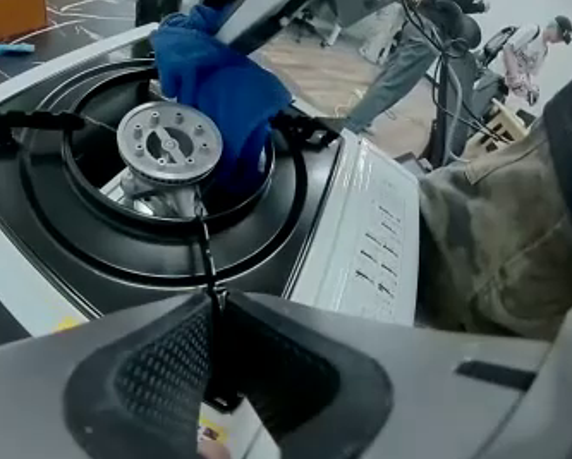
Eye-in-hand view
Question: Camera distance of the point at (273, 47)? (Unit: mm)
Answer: 2089 mm

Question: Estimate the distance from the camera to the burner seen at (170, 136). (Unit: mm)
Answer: 146 mm

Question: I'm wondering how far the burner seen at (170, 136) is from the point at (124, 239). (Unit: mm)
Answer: 77 mm

